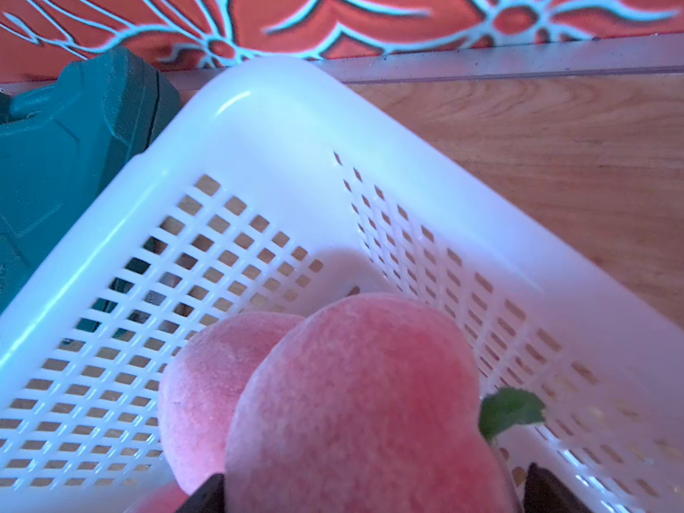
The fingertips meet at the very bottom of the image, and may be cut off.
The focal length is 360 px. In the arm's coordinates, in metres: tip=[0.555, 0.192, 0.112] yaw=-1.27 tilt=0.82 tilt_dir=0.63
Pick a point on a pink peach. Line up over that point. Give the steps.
Pink peach: at (365, 416)
Going straight down, the gripper lands at: (381, 491)
Offset right in the picture ≈ 0.008 m (measured parallel to the ground, though from here the point appears left of the landing spot)
Offset up in the picture ≈ 0.019 m
Picture right, in the arm's axes = (cos(yaw), sin(yaw)) = (cos(-1.27), sin(-1.27)) = (0.296, -0.955)
Picture up, in the arm's axes = (-sin(yaw), cos(yaw)) = (0.955, 0.296)
Move = offset right × picture right + offset up × picture up = 0.008 × (0.296, -0.955) + 0.019 × (0.955, 0.296) = (0.021, -0.002) m
Goal = tip + move = (0.555, 0.192) + (0.021, -0.002) = (0.576, 0.190) m
Distance to move = √(0.021² + (-0.002)²) = 0.021 m
Lined up before the move (within 0.02 m)? 0.021 ≥ 0.02, so no
